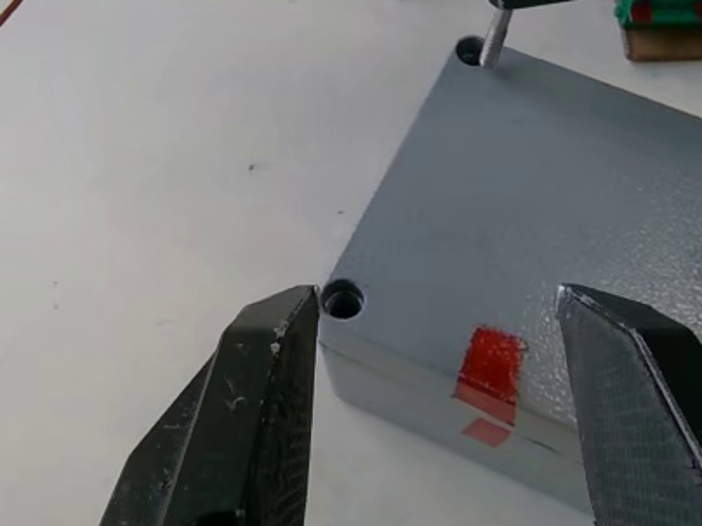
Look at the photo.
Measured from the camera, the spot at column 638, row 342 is 74 mm away.
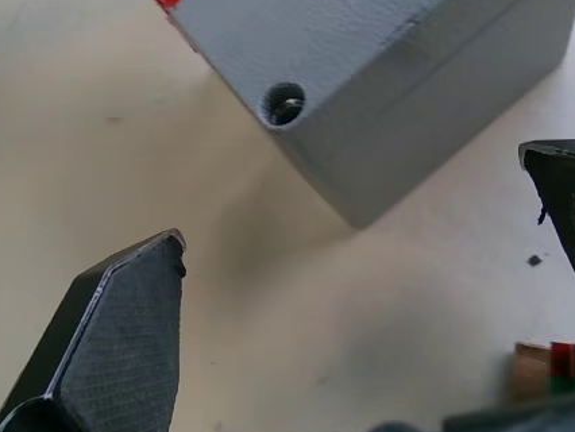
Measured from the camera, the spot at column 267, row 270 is 155 mm away.
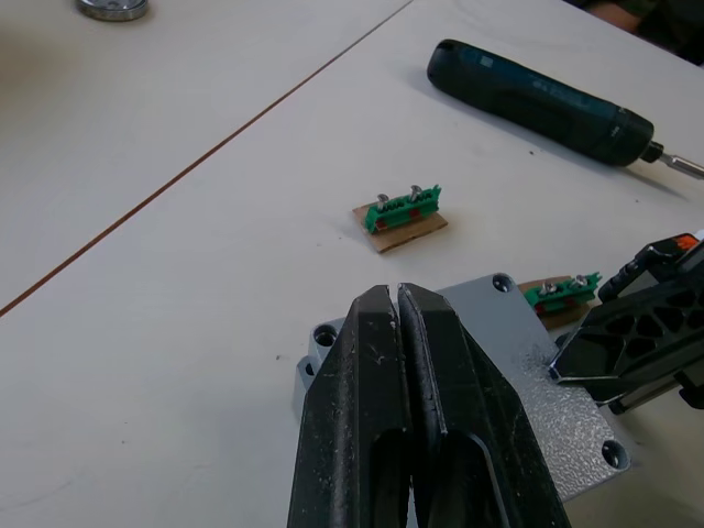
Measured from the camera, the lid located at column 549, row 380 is 125 mm away.
